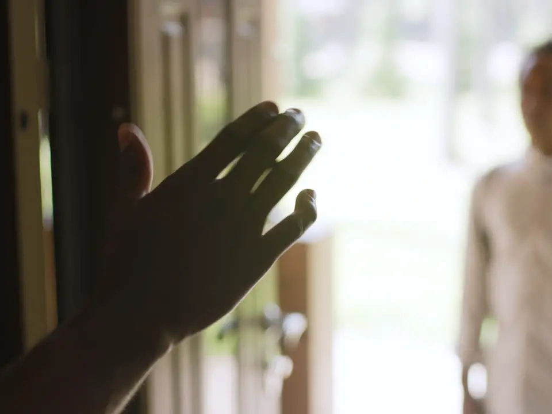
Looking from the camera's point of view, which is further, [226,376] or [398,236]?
[398,236]

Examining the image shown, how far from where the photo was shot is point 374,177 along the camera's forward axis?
4.27 m

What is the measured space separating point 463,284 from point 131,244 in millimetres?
1197

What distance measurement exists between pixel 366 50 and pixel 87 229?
321 cm

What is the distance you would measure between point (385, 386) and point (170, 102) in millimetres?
2431

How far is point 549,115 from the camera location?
4.46ft

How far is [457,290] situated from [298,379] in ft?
8.11

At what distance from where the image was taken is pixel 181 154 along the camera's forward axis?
44.5 inches

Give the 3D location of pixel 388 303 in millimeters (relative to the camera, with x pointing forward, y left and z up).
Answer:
(4094, -673, -574)

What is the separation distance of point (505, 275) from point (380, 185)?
2.88m

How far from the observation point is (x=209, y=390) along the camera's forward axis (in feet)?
4.16

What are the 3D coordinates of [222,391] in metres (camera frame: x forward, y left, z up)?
(1.32, 0.10, -0.35)

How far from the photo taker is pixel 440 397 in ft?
10.0

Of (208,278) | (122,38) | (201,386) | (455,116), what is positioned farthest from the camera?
(455,116)

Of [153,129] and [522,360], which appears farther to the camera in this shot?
[522,360]

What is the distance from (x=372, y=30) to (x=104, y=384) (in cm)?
369

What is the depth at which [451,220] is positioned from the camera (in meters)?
4.27

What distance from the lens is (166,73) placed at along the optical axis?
3.52 ft

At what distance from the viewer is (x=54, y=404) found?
415 millimetres

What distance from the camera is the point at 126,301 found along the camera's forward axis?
0.45 m

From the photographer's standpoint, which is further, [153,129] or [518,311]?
[518,311]

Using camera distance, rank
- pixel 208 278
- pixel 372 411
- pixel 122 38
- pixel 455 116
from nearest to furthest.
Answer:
pixel 208 278 < pixel 122 38 < pixel 372 411 < pixel 455 116

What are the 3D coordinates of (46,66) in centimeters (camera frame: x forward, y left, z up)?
(92, 30, 18)
